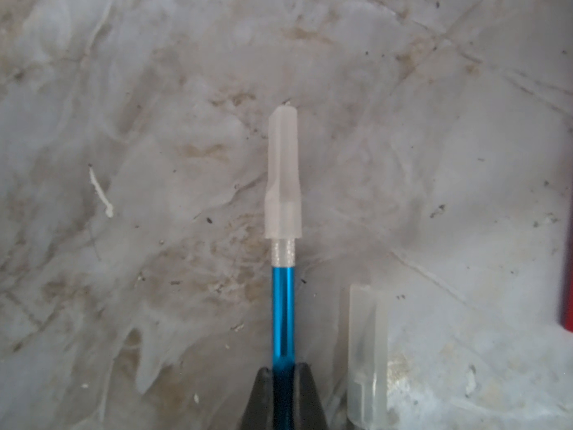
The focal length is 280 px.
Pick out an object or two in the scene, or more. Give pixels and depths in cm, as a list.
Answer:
- blue knife [283, 310]: 9.2 cm

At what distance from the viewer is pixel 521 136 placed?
0.332ft

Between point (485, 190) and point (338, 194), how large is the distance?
51mm

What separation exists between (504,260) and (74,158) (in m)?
0.155

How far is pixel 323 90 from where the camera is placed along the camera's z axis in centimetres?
10.0

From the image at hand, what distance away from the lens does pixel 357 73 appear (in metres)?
0.101

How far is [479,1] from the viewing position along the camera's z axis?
0.338 feet

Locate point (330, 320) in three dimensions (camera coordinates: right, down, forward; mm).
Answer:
(15, 35, 97)

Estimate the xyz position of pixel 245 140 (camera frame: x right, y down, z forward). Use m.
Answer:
(-0.015, -0.024, 0.099)

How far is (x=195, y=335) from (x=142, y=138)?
68 millimetres

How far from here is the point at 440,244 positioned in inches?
3.89

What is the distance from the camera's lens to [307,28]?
0.101 meters

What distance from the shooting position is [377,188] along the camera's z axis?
0.326ft

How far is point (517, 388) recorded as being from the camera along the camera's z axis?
97 millimetres

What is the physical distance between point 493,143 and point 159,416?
5.79 inches
